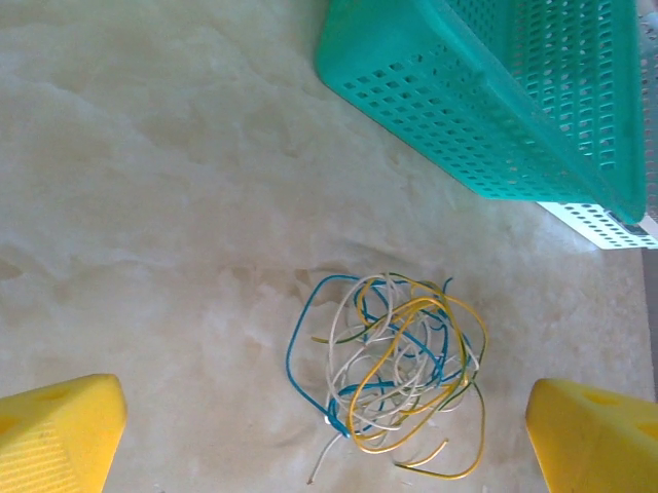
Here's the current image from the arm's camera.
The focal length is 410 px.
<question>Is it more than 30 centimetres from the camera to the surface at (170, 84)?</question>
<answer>no</answer>
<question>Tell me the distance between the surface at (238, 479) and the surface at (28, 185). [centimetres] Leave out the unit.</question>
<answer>15.5</answer>
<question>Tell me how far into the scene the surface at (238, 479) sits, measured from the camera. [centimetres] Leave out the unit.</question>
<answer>18.8</answer>
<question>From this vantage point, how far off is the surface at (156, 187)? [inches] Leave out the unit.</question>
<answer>7.2</answer>
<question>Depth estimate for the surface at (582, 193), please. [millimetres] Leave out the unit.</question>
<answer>266</answer>
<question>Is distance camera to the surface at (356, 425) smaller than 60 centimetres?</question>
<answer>yes</answer>
